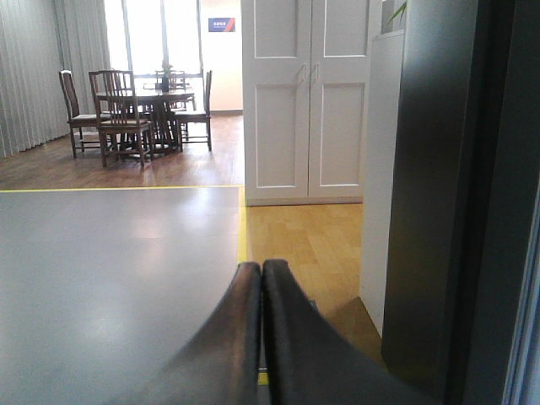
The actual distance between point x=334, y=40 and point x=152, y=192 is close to 1995 mm.
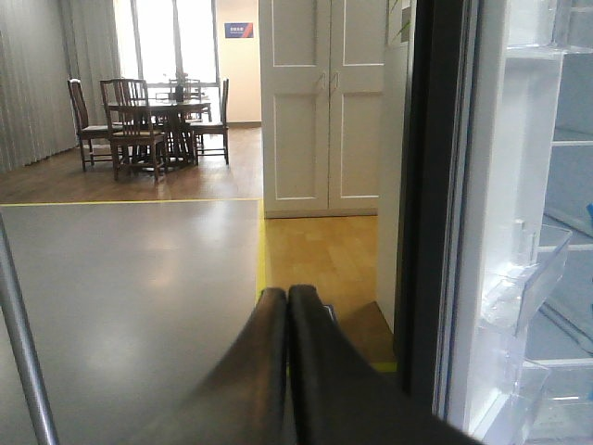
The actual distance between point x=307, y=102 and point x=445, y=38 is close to 2793 mm.
